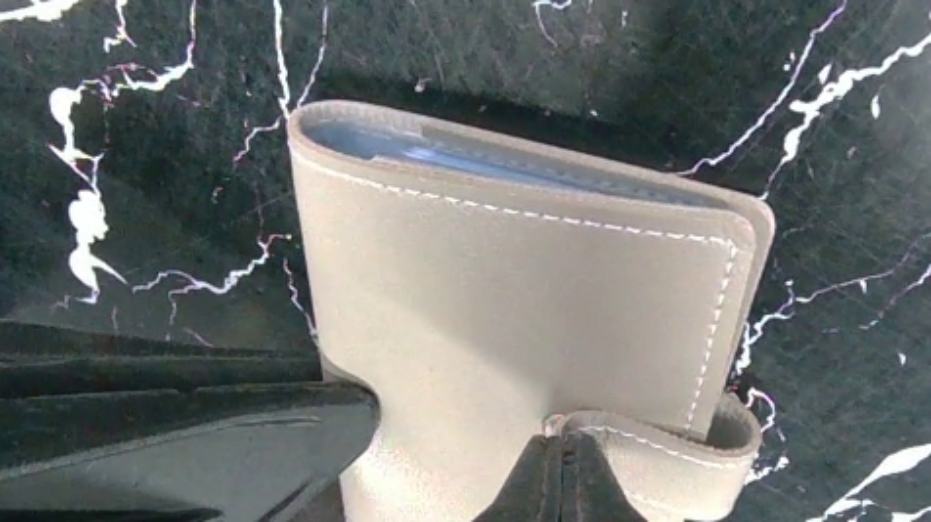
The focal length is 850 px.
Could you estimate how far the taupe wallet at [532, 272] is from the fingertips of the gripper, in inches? 1.3
